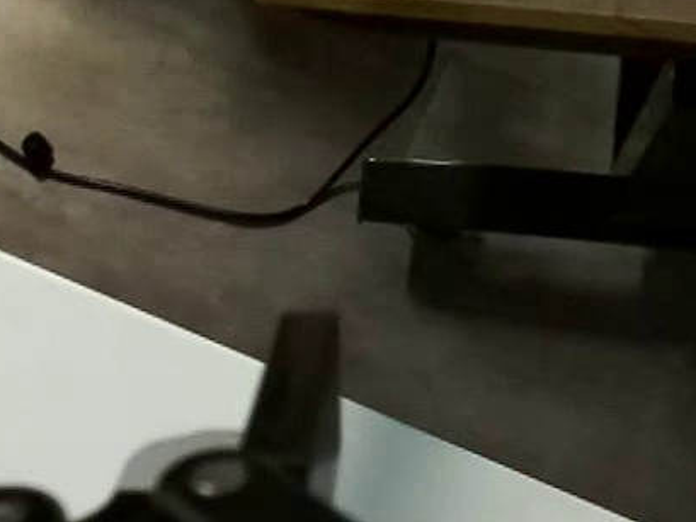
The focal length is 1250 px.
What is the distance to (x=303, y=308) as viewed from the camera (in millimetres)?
1450

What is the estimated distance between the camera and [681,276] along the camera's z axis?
4.654 feet

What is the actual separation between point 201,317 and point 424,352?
0.26m

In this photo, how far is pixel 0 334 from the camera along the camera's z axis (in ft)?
1.95

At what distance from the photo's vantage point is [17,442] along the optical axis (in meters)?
0.58

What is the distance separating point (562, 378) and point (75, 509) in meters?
0.91

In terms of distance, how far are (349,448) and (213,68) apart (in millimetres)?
999

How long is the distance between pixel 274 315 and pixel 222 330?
0.06m

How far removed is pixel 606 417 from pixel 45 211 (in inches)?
27.40

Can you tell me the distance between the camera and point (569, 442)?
4.605 feet

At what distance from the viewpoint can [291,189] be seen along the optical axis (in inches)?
57.88

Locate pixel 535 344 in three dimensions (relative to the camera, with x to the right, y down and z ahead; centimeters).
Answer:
(21.6, 9.6, 142.2)

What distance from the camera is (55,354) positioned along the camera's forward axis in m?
0.59

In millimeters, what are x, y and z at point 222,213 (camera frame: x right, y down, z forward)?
(-146, -56, 1476)

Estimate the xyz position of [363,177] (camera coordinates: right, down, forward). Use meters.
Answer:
(0.018, -0.091, 1.349)

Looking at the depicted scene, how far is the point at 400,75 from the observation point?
1.48 m

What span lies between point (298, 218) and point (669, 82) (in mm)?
682

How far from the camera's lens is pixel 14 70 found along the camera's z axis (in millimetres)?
1528
